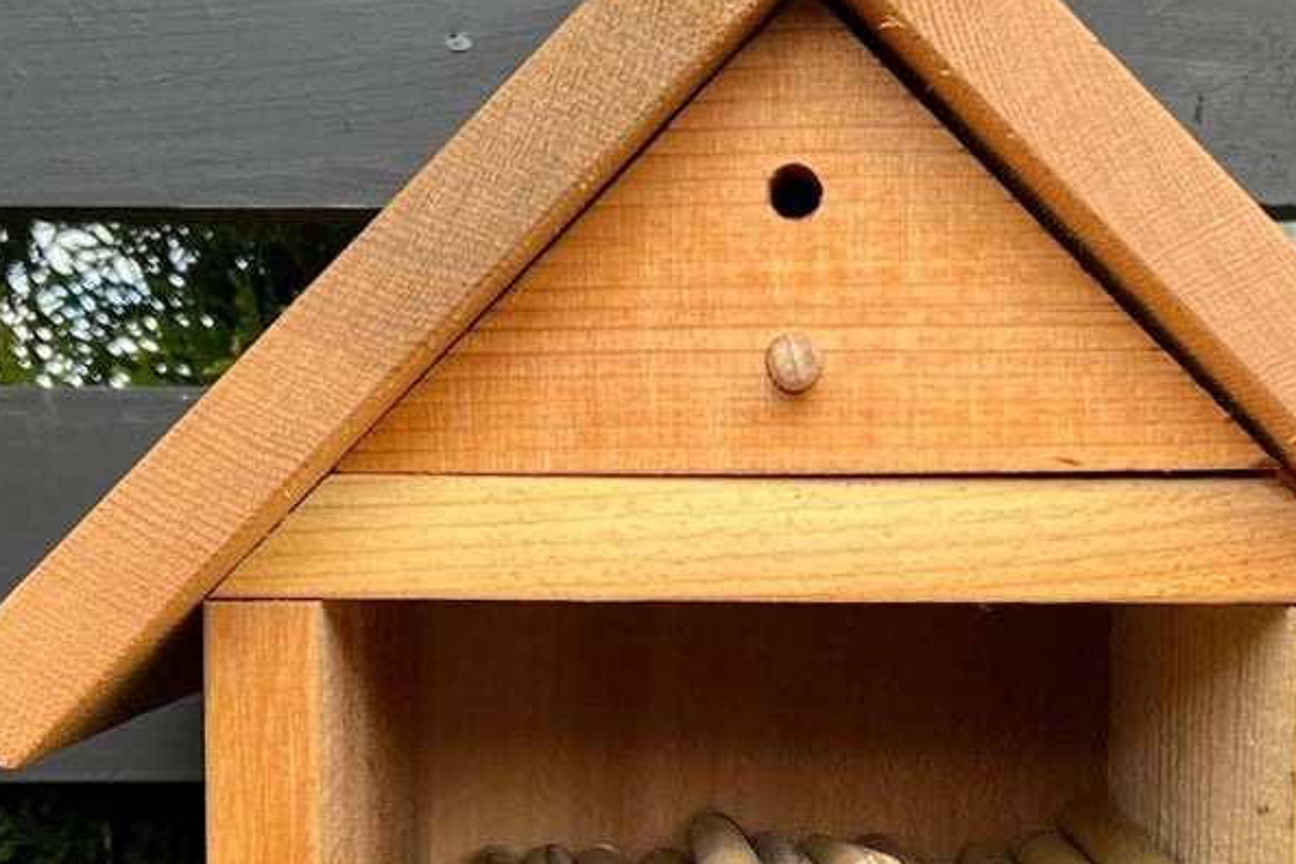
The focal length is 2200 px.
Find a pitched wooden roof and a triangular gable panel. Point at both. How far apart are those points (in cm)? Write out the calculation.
Pitched wooden roof: at (1028, 129), depth ≈ 34.0 cm
Triangular gable panel: at (830, 273), depth ≈ 36.5 cm
Difference across the image ≈ 3.5 cm
Depth difference = 36.5 − 34.0 = 2.5 cm
Total distance = √(difference across the image² + depth difference²) = √(3.5² + 2.5²) = 4.3 cm
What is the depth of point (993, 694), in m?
0.505
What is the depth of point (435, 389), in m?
0.363
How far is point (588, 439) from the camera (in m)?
0.363
